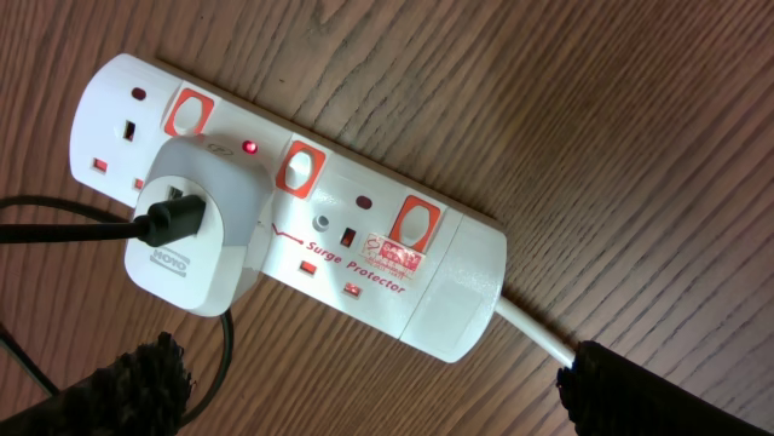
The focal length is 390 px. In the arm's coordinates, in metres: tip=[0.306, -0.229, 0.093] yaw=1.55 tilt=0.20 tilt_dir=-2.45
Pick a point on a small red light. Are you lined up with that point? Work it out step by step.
Small red light: at (248, 145)
Going straight down, the gripper lands at: (408, 250)
Error right in the picture ≈ -0.071 m
Error up in the picture ≈ 0.042 m
Picture right, in the arm's axes = (cos(yaw), sin(yaw)) = (cos(1.55), sin(1.55)) = (0.021, 1.000)
Picture up, in the arm's axes = (-sin(yaw), cos(yaw)) = (-1.000, 0.021)
Move = error right × picture right + error up × picture up = -0.071 × (0.021, 1.000) + 0.042 × (-1.000, 0.021) = (-0.043, -0.070) m
Goal = tip + move = (0.306, -0.229) + (-0.043, -0.070) = (0.263, -0.299) m
Length of the move = √((-0.043)² + (-0.070)²) = 0.082 m
Lined up (within 0.02 m)? 0.082 ≥ 0.02, so no
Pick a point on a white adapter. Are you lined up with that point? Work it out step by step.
White adapter: at (195, 271)
Going straight down, the gripper lands at: (408, 250)
Error right in the picture ≈ -0.079 m
Error up in the picture ≈ -0.002 m
Picture right, in the arm's axes = (cos(yaw), sin(yaw)) = (cos(1.55), sin(1.55)) = (0.021, 1.000)
Picture up, in the arm's axes = (-sin(yaw), cos(yaw)) = (-1.000, 0.021)
Move = error right × picture right + error up × picture up = -0.079 × (0.021, 1.000) + (-0.002) × (-1.000, 0.021) = (0.000, -0.079) m
Goal = tip + move = (0.306, -0.229) + (0.000, -0.079) = (0.306, -0.308) m
Length of the move = √(0.000² + (-0.079)²) = 0.079 m
Lined up (within 0.02 m)? 0.079 ≥ 0.02, so no
